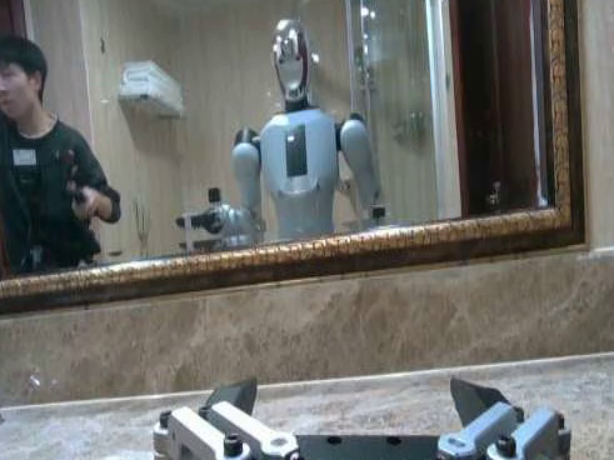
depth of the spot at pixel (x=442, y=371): 61cm
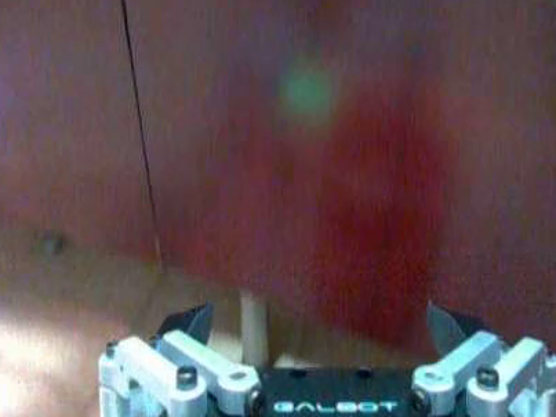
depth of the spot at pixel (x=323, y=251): 56cm
